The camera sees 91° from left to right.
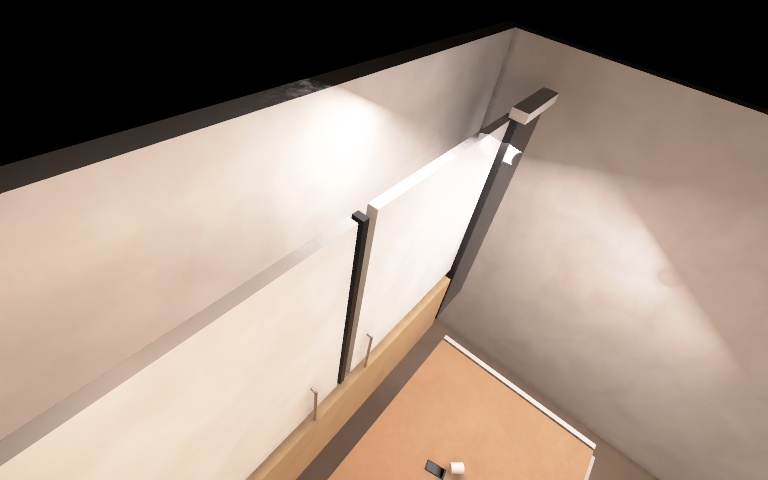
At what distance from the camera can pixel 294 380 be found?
1580mm

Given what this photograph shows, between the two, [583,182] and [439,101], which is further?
[583,182]

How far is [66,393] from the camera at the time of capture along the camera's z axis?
1178 mm

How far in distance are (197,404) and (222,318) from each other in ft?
1.050

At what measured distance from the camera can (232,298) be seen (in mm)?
1003

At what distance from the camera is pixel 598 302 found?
2.968m

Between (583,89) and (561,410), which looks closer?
(583,89)

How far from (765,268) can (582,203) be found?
40.32 inches

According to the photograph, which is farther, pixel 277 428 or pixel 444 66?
pixel 444 66

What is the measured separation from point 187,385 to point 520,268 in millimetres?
2832

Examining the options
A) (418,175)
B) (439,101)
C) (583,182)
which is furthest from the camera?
(583,182)

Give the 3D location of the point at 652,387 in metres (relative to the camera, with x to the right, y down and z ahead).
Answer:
(2.126, 1.168, 3.031)

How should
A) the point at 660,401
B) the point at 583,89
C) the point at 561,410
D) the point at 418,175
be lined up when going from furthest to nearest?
the point at 561,410 → the point at 660,401 → the point at 583,89 → the point at 418,175

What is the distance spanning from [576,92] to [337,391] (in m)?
2.282

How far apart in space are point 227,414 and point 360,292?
0.686 meters

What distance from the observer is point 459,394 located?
2.839m

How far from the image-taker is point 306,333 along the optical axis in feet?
4.677

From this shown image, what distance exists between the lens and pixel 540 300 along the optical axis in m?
3.307

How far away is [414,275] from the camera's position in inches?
85.98

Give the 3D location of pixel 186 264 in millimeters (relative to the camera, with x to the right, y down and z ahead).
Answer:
(-664, 82, 1286)

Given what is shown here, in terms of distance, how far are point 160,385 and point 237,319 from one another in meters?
0.224

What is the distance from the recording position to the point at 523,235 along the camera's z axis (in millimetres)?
3100

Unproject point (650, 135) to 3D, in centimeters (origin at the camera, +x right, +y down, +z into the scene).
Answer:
(155.7, -61.0, 223.6)
